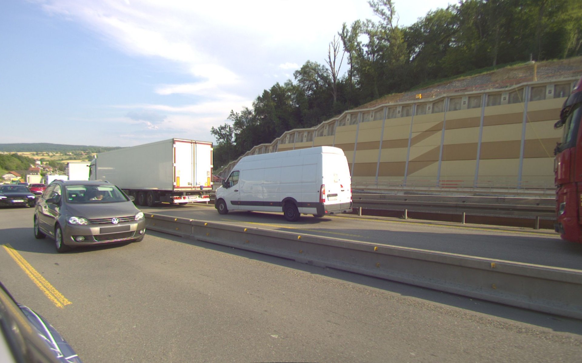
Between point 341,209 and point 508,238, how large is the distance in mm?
4961

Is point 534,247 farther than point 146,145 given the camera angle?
No

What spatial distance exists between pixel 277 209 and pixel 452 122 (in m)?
44.1

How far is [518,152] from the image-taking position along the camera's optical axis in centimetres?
4078

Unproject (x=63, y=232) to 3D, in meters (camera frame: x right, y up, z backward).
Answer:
(-5.12, -1.17, -6.95)

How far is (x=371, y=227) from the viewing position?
9.72 meters

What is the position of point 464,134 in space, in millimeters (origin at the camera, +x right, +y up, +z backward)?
(26523, 6623, -45107)

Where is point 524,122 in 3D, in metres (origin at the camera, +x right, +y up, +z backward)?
(32.12, 7.59, -40.88)

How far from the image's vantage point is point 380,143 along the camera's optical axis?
53367mm

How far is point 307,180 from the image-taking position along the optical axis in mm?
10864

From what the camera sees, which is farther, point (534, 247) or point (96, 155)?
point (96, 155)

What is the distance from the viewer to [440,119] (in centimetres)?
4749

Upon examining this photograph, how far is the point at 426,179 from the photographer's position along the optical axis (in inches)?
1869

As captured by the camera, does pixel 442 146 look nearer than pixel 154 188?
No

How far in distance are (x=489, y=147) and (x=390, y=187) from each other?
15008mm

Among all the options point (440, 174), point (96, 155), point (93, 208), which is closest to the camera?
point (93, 208)

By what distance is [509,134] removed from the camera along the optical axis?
41.6 metres

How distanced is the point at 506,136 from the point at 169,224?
4780 centimetres

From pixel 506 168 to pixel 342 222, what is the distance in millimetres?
41269

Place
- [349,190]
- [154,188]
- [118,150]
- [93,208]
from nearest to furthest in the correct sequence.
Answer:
[93,208], [349,190], [154,188], [118,150]

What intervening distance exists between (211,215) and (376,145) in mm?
44726

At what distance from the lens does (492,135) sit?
4286 cm

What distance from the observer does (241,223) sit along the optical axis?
11081 mm
